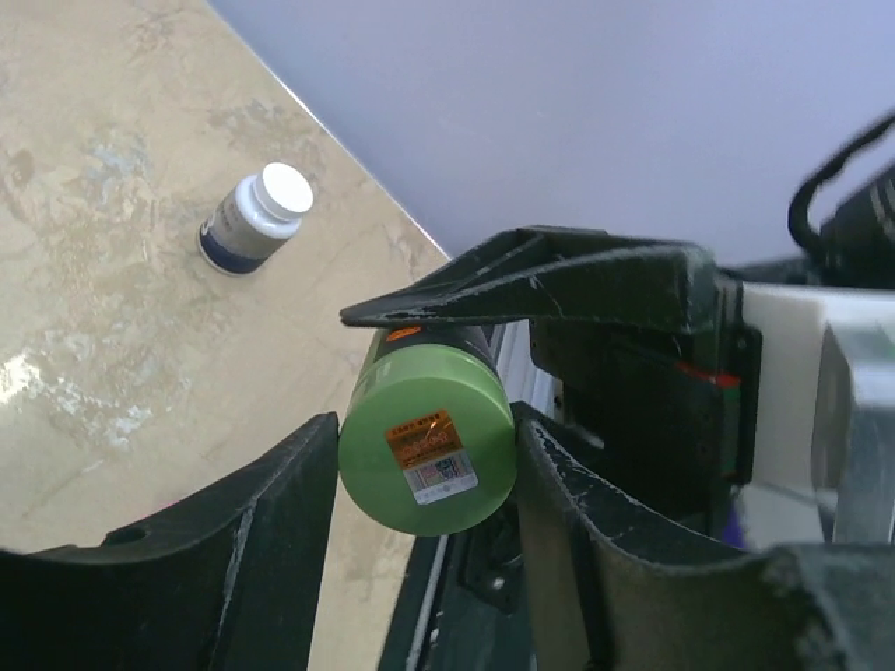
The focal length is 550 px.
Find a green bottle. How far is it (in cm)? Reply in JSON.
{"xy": [427, 441], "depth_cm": 14.4}
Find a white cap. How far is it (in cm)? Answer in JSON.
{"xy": [284, 195], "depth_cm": 36.5}
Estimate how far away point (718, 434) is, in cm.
15.1
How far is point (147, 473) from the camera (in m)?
0.316
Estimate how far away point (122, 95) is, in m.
0.403
